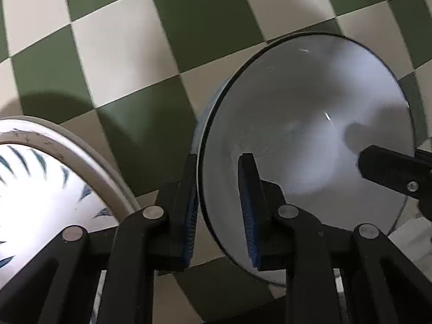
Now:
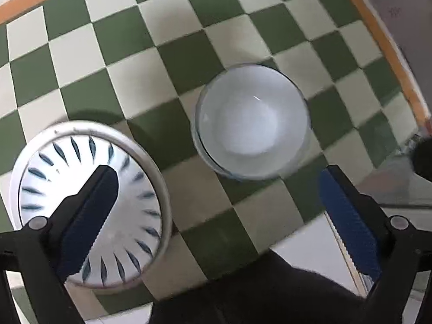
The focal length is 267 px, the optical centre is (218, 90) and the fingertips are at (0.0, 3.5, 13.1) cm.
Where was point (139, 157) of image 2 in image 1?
[101, 182]
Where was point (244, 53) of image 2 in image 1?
[295, 6]
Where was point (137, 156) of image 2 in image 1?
[99, 180]
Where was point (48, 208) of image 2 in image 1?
[5, 230]
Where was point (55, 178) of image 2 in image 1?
[4, 192]
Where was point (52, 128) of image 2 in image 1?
out of view
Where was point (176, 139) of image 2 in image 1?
[171, 146]
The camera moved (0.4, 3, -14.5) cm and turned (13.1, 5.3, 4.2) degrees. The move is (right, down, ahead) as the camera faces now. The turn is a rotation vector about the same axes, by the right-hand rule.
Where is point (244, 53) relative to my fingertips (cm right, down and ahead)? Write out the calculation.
In image 1: (295, 6)
Lens distortion: too large to triangulate
Depth ≈ 38.1 cm
Right of the camera = (x − centre x) × depth ÷ focal length = (244 − 218) × 38.1 ÷ 267 = 3.7 cm
Down from the camera = (y − centre y) × depth ÷ focal length = (53 − 90) × 38.1 ÷ 267 = -5.3 cm
Offset = (right, down, depth) − fingertips = (3.7, -5.3, 38.1) − (0.0, 3.5, 13.1) = (3.7, -8.8, 25.0) cm
Between the fingers? no
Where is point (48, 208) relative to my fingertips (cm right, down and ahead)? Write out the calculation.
In image 1: (5, 230)
Lens distortion: too large to triangulate
Depth ≈ 25.4 cm
Right of the camera ≈ -20.8 cm
Down from the camera ≈ 14.4 cm
Offset = (right, down, depth) − fingertips = (-20.8, 14.4, 25.4) − (0.0, 3.5, 13.1) = (-20.8, 10.9, 12.3) cm
Between the fingers? no
